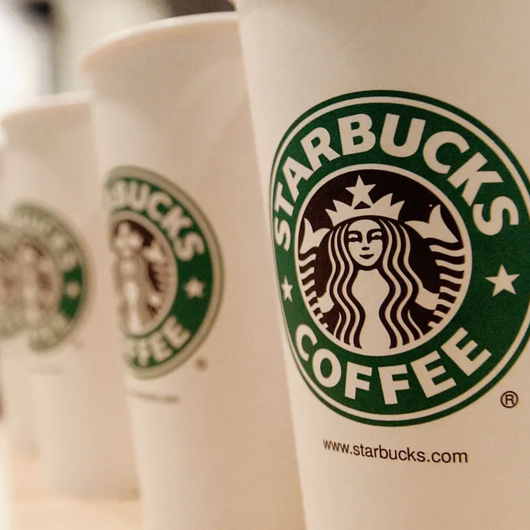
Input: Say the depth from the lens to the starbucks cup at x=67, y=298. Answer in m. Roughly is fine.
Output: ~0.33 m
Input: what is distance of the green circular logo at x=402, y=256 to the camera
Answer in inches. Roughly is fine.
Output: ~8 in
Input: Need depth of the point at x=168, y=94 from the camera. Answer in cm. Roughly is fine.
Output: ~26 cm
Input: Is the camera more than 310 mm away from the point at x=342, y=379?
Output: No
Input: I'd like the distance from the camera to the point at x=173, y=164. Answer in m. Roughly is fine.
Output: ~0.26 m
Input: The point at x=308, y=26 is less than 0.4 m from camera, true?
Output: Yes
